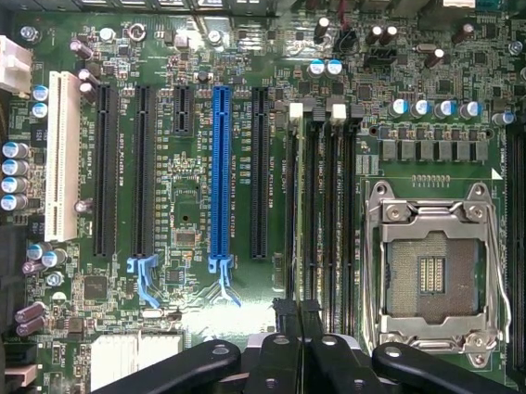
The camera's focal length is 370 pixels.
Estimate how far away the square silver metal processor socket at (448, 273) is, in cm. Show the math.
Actual size: about 7.8 cm
Endpoints: (363, 271), (503, 275)
Apparent size = sqrt((503 - 363)^2 + (275 - 271)^2) = 140 px
Depth = focal length * actual size / apparent size = 370 * 7.8 / 140 = 20.6 cm
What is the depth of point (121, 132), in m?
0.197
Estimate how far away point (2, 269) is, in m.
0.175
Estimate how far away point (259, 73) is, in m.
0.201
